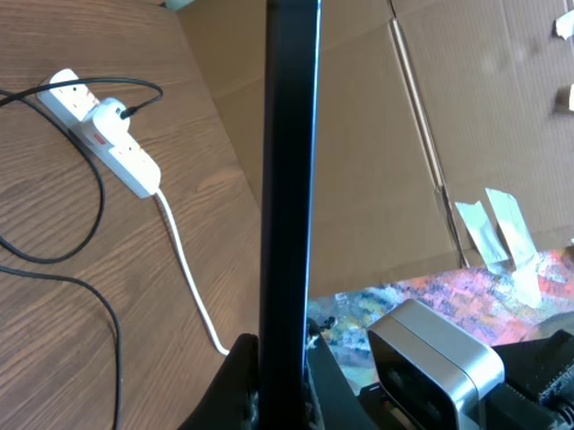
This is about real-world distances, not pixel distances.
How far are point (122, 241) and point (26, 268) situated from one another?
0.15 metres

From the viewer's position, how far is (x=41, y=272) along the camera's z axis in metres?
0.40

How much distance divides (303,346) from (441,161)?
91.5 centimetres

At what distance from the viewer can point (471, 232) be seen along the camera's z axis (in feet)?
3.12

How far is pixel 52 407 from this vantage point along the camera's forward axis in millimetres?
375

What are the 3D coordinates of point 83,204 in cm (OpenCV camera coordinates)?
(-26.2, -1.3, 48.3)

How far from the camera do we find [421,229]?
97.1 cm

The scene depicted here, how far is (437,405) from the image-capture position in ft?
0.45

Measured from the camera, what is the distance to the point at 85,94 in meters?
0.50

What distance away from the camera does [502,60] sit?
0.82m

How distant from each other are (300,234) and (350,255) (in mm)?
979

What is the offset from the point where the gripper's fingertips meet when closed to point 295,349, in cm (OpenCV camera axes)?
(0.8, -0.9, -2.3)

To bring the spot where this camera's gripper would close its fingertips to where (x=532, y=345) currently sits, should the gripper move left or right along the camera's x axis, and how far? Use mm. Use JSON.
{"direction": "right", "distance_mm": 90}

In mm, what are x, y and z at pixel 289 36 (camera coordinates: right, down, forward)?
(0, -30, 64)

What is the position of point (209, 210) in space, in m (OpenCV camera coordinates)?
(-0.157, -0.008, 0.783)

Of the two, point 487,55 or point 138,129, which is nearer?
point 138,129

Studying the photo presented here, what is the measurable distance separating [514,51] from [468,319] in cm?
64.8

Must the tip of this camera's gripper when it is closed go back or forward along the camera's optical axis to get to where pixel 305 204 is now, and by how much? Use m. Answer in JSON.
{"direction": "back", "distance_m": 0.028}

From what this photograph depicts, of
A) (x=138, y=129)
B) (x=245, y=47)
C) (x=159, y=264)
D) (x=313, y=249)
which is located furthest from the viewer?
(x=313, y=249)

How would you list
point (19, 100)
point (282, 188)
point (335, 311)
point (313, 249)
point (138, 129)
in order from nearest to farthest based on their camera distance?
point (282, 188), point (19, 100), point (138, 129), point (313, 249), point (335, 311)

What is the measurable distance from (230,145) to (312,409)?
3.061ft

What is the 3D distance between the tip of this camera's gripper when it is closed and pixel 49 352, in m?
0.40

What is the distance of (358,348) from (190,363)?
672 mm

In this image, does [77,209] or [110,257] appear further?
[110,257]

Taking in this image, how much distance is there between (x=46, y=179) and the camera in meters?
0.44

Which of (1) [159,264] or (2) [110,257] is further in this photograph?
(1) [159,264]

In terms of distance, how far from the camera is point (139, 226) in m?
0.57
